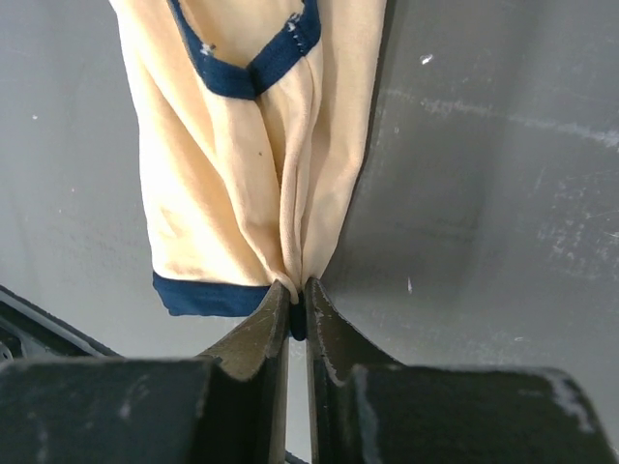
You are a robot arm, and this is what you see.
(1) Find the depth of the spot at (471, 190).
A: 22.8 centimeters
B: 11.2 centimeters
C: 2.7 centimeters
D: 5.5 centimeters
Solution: B
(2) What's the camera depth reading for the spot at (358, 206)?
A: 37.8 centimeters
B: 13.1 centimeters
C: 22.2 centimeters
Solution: B
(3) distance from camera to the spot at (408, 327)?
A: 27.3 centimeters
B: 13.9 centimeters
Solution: B
